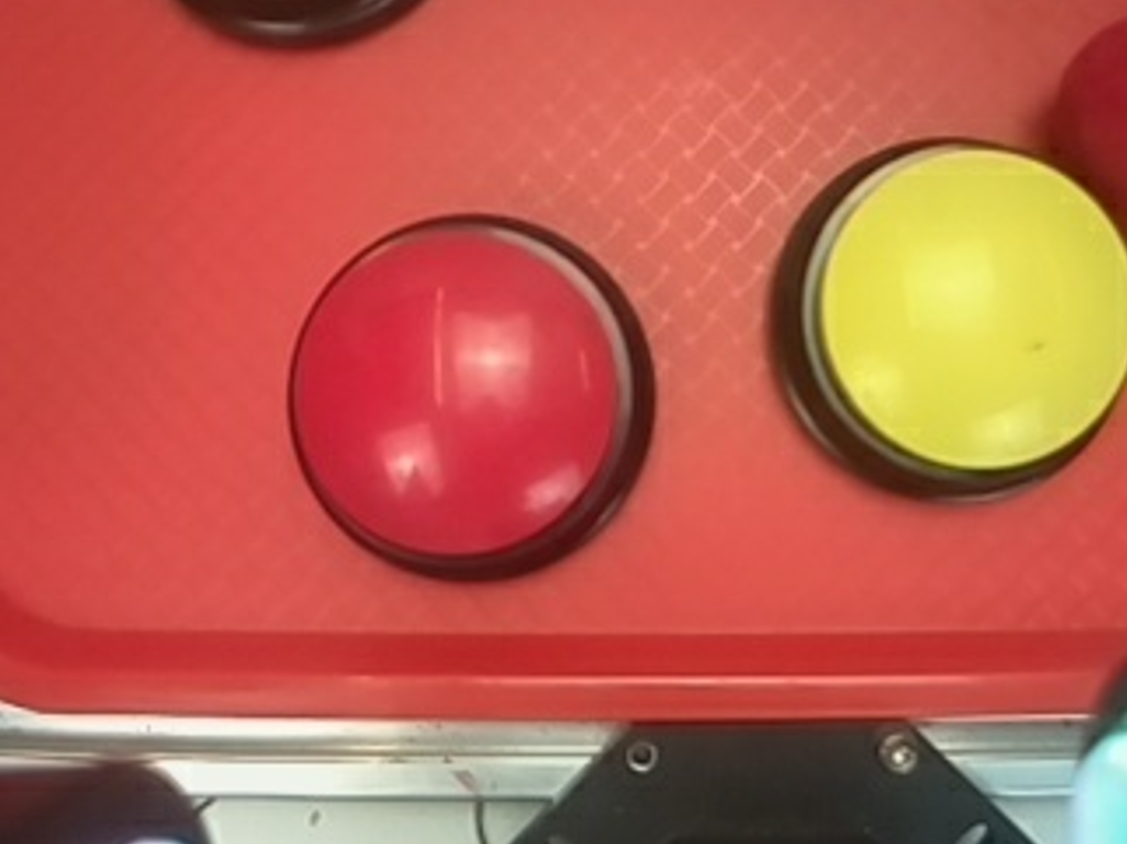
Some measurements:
Before I do anything, I need to know how wide the red button is.
3.0 inches

Please tell me the depth of the red button as seen from the camera.
9.5 inches

